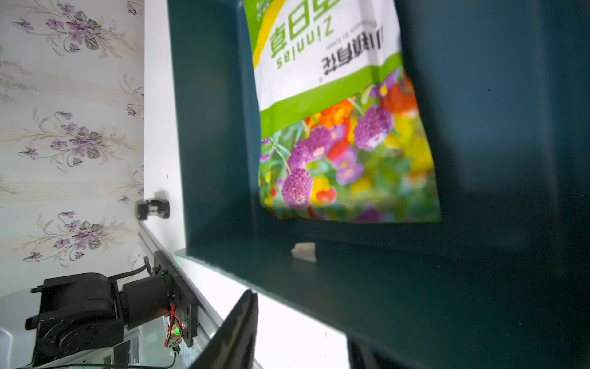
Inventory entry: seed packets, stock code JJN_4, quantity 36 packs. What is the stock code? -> JJN_4
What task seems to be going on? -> A robot gripper seems to be picking up a zinnia packet from a box or placing it there.
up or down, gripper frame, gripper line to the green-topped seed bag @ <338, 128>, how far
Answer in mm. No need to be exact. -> up by 62 mm
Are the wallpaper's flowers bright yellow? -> No, they're purple.
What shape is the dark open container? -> It looks rectangular, with straight sides.
